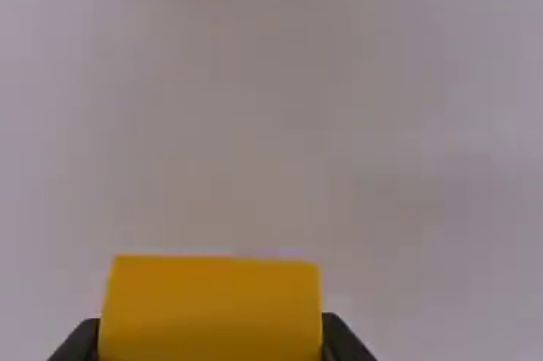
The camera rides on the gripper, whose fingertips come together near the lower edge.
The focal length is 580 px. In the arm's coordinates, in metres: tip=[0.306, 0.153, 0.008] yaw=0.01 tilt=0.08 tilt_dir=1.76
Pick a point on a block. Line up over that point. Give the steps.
Block: at (211, 351)
Where the gripper would land: (215, 348)
Error right in the picture ≈ 0.000 m
Error up in the picture ≈ 0.010 m
Picture right, in the arm's axes = (cos(yaw), sin(yaw)) = (cos(0.01), sin(0.01)) = (1.000, 0.010)
Picture up, in the arm's axes = (-sin(yaw), cos(yaw)) = (-0.010, 1.000)
Move = error right · picture right + error up · picture up = 0.000 · (1.000, 0.010) + 0.010 · (-0.010, 1.000) = (0.000, 0.010) m
Goal = tip + move = (0.306, 0.153) + (0.000, 0.010) = (0.306, 0.163) m
Distance to move = √(0.000² + 0.010²) = 0.010 m
Lined up to begin with (within 0.02 m)? 0.010 < 0.02, so yes
